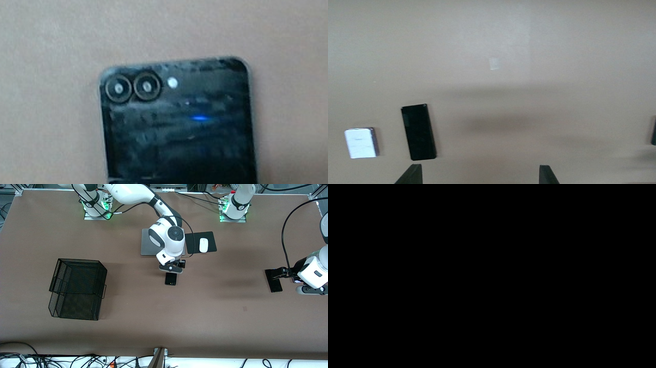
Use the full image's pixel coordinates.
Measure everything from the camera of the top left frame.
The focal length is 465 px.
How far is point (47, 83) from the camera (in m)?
0.230
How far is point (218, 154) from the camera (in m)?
0.220
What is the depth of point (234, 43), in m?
0.228
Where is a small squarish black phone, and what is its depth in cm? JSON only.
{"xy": [182, 146], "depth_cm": 21.9}
